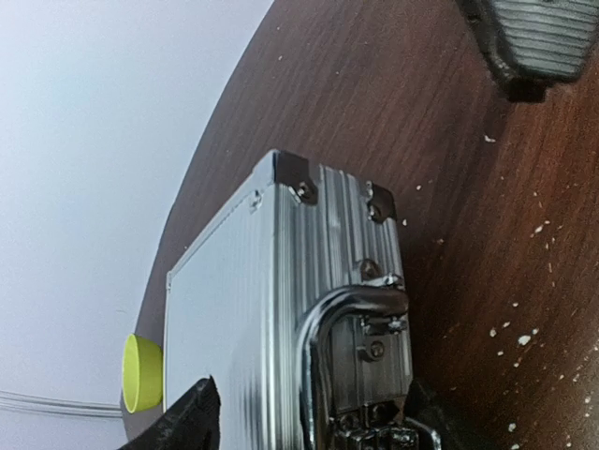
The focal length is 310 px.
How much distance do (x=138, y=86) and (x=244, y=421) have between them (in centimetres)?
50.1

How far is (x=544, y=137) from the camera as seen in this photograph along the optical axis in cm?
12.0

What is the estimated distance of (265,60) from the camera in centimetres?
38.6

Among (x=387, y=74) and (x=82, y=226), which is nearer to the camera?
(x=387, y=74)

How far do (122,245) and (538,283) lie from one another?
0.580 metres

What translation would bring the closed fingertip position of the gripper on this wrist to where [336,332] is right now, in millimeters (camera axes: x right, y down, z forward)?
(8, -23, 1)

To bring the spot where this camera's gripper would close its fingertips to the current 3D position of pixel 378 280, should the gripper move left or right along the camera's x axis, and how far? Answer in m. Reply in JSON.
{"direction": "right", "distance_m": 0.024}

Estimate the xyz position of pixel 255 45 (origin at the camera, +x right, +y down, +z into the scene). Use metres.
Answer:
(-0.081, -0.297, 0.433)

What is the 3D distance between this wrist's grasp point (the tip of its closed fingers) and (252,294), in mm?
40

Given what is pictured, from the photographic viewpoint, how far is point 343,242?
0.111 meters

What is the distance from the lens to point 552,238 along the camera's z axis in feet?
0.363

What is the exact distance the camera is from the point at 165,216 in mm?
524

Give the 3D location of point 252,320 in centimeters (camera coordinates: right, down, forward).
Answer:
(-1.9, 2.9, 10.3)

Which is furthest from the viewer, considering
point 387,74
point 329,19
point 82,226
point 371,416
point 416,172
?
point 82,226

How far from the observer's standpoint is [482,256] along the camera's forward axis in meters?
0.135

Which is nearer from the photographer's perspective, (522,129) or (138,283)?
(522,129)

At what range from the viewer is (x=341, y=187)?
11.9 cm

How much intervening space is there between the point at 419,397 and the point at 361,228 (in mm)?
64

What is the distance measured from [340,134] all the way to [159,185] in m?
0.386

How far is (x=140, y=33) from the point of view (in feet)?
1.238

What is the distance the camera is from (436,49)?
17.9 cm

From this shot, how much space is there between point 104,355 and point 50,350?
0.125m

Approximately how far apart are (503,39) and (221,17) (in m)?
0.537

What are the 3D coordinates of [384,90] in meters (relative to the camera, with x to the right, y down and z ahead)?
(0.056, -0.104, 0.209)

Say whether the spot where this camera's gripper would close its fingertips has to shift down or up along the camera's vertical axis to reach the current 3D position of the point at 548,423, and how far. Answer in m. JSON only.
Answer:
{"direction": "down", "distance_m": 0.027}

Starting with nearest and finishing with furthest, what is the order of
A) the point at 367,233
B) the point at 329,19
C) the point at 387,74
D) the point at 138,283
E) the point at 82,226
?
the point at 367,233
the point at 387,74
the point at 329,19
the point at 82,226
the point at 138,283
